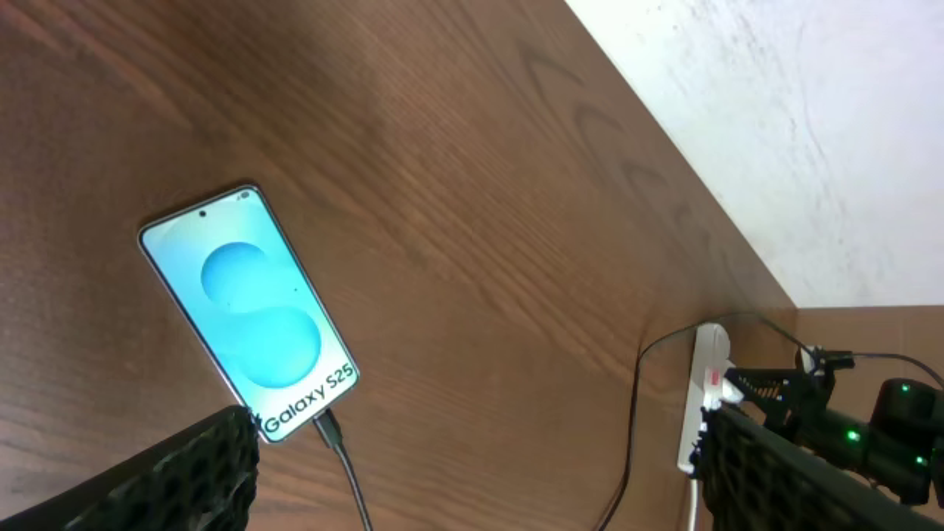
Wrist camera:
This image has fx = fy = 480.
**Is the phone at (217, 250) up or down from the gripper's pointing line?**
Down.

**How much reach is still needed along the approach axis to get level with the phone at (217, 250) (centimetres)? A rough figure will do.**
17 cm.

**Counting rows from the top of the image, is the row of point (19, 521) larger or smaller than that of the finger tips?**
Larger.

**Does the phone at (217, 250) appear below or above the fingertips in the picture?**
Above.

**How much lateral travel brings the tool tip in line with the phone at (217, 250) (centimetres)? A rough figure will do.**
15 cm to the left.

